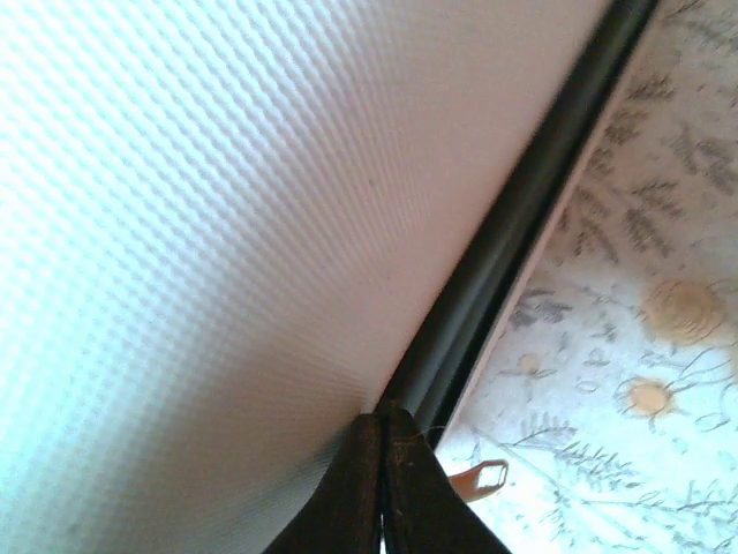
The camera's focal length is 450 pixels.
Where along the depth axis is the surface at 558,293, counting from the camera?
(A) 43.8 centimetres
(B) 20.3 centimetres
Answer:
B
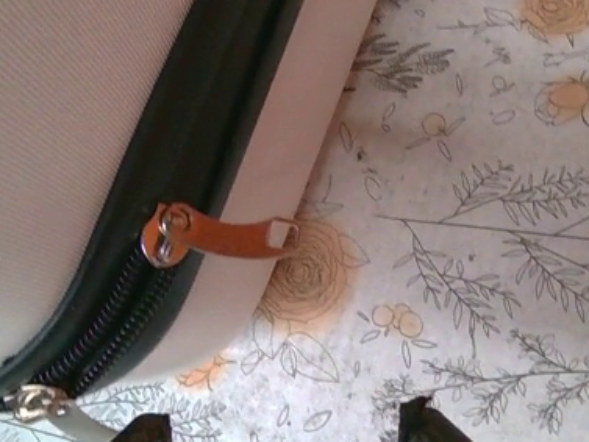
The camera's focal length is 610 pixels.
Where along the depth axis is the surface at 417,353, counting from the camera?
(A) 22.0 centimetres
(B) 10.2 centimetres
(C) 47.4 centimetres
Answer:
A
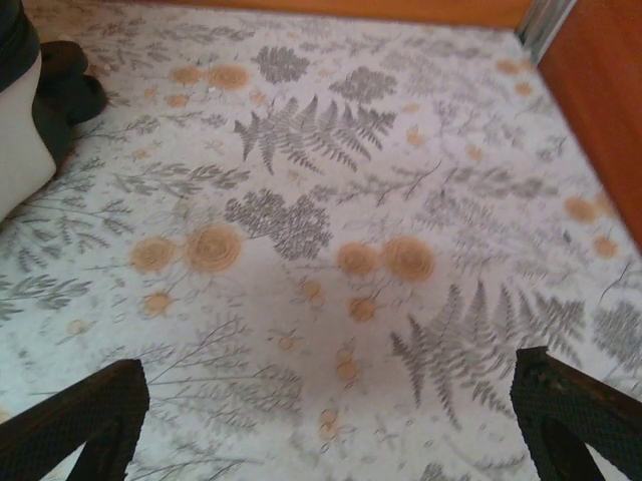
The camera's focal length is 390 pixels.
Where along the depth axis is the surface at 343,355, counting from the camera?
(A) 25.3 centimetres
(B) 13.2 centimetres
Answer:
A
